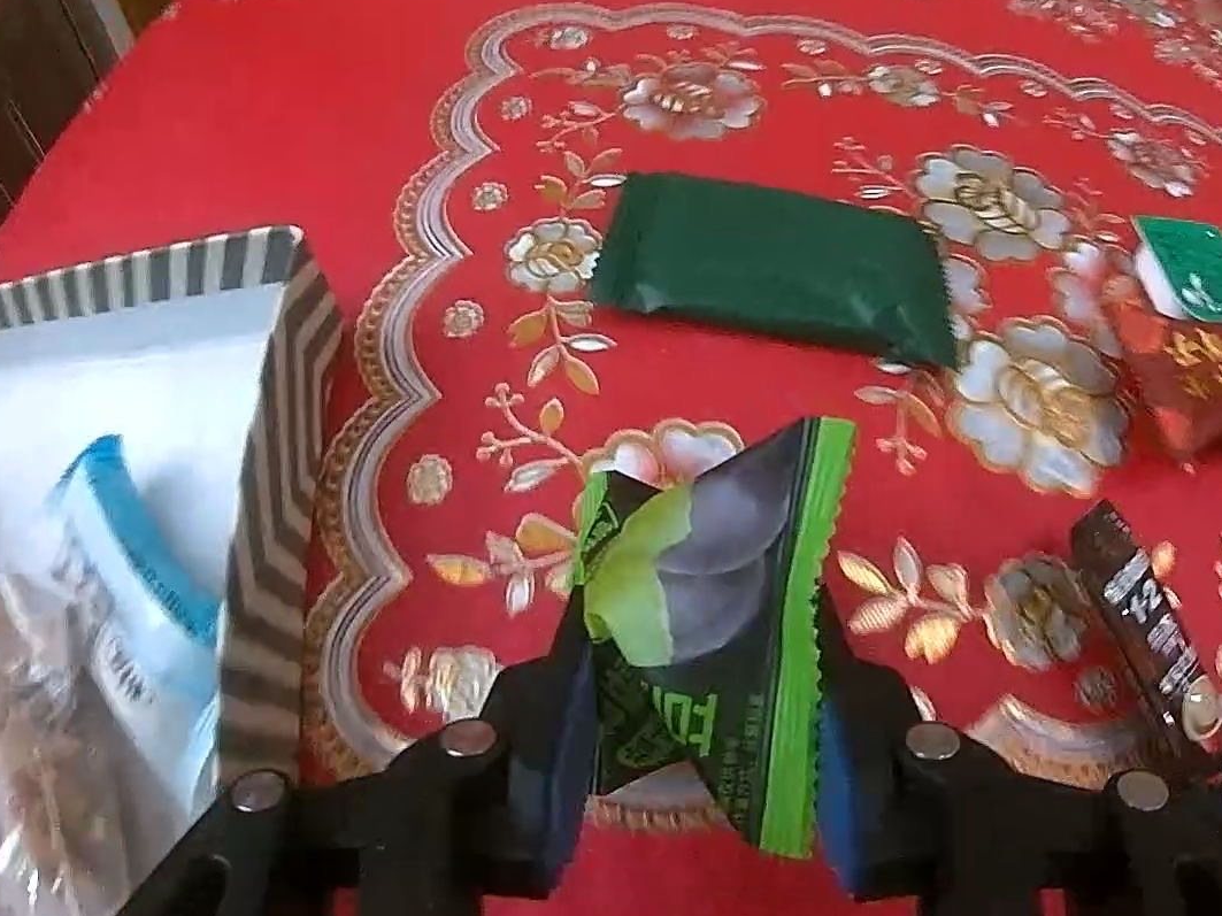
[INFO] max dimension of the green snack packet located at column 738, row 255 (inches): 4
[INFO] the green snack packet located at column 738, row 255 depth (inches): 7
